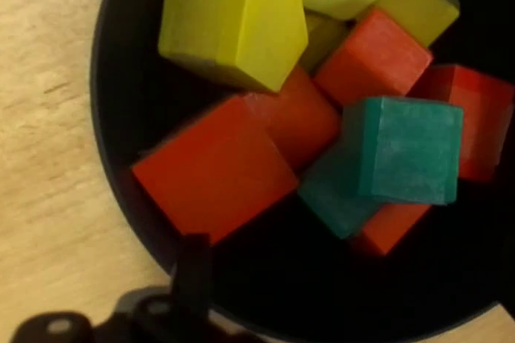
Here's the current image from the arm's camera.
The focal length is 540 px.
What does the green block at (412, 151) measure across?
3.3 cm.
